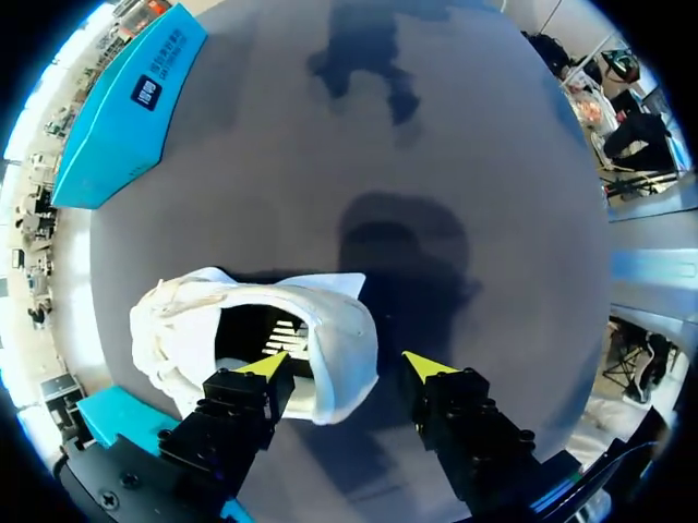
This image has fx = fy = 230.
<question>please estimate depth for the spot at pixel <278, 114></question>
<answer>209 millimetres.</answer>
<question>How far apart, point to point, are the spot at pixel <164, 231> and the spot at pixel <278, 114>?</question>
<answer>205 millimetres.</answer>
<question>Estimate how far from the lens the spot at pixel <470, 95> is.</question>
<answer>183 millimetres.</answer>
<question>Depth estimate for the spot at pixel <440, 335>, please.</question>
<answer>194 millimetres.</answer>
